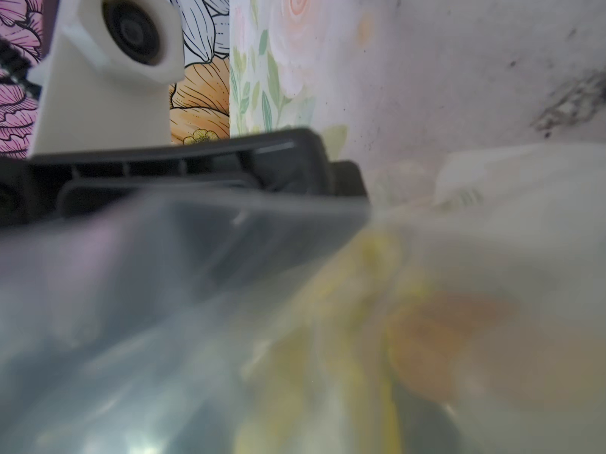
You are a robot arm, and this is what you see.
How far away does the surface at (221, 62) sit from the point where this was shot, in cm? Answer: About 38 centimetres.
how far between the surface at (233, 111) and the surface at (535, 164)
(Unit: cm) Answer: About 36 centimetres.
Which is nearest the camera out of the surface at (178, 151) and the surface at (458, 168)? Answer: The surface at (178, 151).
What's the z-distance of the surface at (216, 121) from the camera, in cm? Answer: About 43 centimetres.
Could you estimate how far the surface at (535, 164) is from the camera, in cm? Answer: About 8 centimetres.
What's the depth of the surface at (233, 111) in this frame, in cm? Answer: About 37 centimetres.
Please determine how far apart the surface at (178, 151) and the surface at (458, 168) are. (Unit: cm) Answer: About 10 centimetres.
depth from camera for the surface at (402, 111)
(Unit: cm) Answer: About 12 centimetres.
